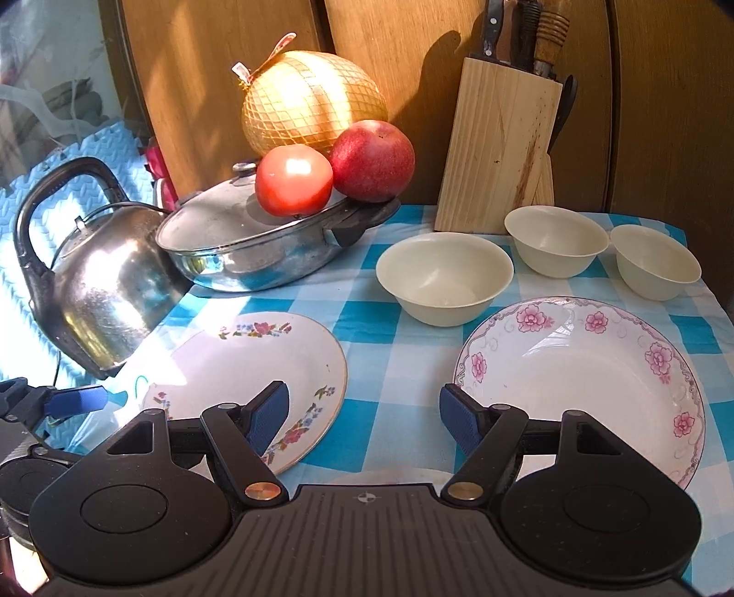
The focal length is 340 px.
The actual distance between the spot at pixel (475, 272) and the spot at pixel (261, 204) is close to 19.9cm.
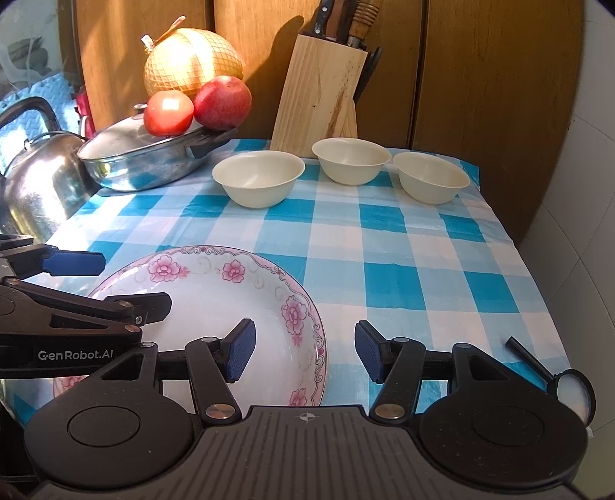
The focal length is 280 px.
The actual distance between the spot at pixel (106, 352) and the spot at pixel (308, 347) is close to 10.3cm.
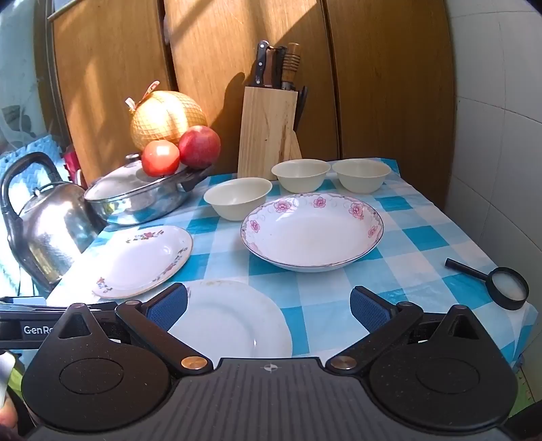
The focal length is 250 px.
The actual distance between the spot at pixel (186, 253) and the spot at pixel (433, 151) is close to 68.2cm.
